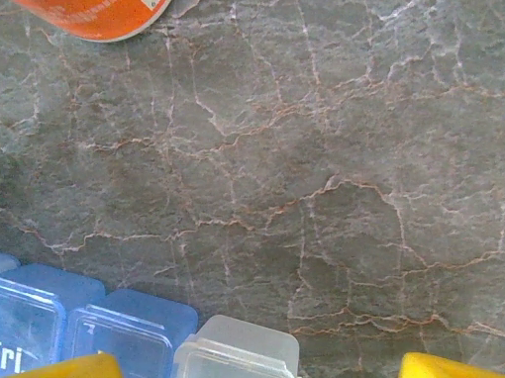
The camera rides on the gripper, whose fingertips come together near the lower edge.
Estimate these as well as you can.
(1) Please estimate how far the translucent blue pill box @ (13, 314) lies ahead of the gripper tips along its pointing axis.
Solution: Approx. 0.4 inches.
